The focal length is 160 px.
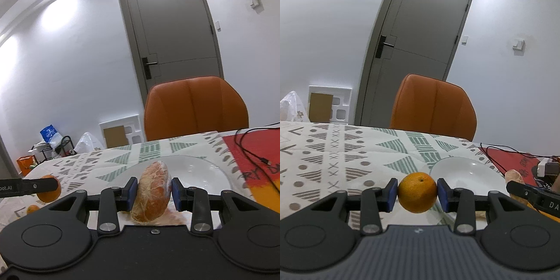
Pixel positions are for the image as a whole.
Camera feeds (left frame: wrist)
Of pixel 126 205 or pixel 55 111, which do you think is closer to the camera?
pixel 126 205

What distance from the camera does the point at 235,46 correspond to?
3.150ft

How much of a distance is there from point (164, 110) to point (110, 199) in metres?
0.630

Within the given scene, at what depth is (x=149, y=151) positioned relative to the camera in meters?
0.446

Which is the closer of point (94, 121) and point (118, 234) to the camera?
point (118, 234)

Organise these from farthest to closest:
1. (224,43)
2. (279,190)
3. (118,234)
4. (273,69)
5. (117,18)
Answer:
(117,18)
(224,43)
(273,69)
(279,190)
(118,234)

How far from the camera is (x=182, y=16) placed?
1.239m

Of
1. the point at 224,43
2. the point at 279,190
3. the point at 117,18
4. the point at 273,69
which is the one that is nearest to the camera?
the point at 279,190

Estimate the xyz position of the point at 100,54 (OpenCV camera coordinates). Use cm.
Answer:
(-44.1, -90.4, 150.8)

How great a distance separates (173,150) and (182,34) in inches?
57.31

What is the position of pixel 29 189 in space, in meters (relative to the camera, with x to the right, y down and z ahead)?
(-0.124, 0.052, 0.140)

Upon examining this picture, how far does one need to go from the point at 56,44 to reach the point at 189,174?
2.043 meters

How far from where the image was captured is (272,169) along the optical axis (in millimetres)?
240

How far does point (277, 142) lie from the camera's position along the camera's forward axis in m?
0.312

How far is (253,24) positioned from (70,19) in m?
1.834

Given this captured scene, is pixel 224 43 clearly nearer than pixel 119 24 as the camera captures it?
Yes

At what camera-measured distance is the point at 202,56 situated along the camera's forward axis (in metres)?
1.380

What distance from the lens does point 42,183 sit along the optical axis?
0.518ft

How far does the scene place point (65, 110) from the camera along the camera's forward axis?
180.2 centimetres

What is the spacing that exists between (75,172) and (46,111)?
5.961 feet

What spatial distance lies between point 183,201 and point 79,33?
6.429 feet

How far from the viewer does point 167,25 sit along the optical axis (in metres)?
1.303

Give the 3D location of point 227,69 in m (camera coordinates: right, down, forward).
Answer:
(0.822, -0.688, 1.261)
